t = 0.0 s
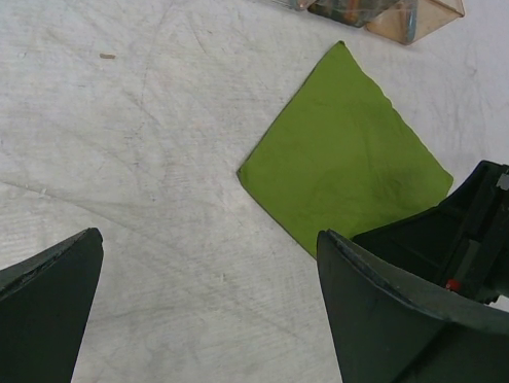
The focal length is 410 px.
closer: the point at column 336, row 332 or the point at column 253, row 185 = point at column 336, row 332
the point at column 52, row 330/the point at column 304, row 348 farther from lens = point at column 304, row 348
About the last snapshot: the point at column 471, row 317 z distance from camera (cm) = 7.4
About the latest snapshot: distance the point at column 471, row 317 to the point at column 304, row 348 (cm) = 24.5
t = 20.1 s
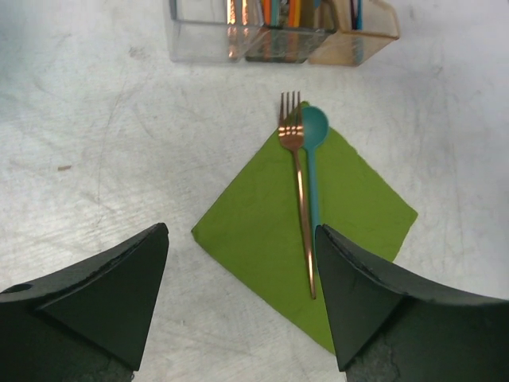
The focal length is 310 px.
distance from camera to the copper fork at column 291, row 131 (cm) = 33.5
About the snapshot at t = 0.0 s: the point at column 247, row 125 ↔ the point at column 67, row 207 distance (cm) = 15.1
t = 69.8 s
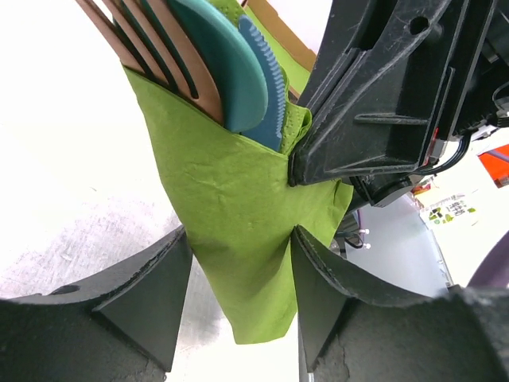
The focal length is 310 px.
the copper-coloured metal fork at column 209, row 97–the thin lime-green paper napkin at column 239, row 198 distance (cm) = 4.0
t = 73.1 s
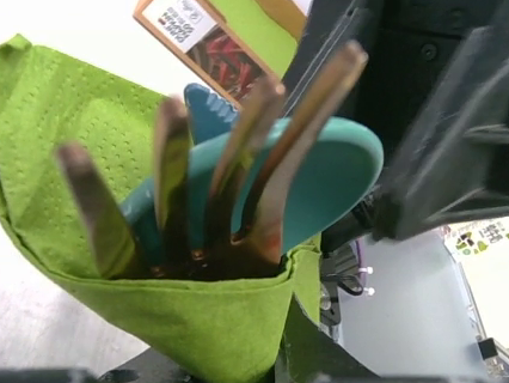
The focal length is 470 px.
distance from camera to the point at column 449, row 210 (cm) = 12.7
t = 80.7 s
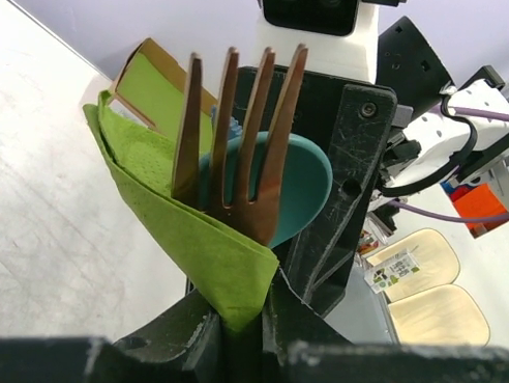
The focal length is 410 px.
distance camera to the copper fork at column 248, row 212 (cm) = 11.2
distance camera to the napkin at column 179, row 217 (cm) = 10.0
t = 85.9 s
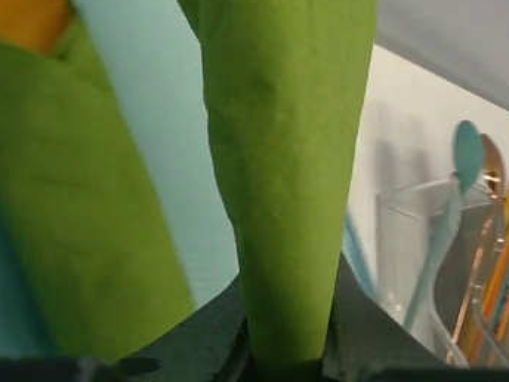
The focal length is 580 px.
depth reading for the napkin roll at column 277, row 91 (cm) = 7.3
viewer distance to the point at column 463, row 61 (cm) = 55.4
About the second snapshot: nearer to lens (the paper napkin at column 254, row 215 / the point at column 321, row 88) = paper napkin at column 254, row 215
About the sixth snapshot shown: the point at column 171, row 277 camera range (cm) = 23.5
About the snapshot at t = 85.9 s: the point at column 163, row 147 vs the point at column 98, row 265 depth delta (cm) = 6.7
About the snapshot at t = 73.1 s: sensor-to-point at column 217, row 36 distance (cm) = 44.0
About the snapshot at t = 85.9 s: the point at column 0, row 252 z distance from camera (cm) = 21.9
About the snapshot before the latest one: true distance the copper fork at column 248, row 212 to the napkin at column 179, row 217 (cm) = 2.0
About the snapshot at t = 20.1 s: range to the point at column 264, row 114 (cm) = 33.8
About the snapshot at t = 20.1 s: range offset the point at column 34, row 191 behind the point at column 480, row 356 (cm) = 21.1
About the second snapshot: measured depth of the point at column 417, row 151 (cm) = 40.2
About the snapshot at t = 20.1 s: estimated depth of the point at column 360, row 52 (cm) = 35.1
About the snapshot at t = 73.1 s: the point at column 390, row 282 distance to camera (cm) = 59.5
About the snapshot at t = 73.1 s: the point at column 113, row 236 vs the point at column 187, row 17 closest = point at column 113, row 236
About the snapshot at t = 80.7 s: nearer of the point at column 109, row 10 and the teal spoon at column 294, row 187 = teal spoon at column 294, row 187
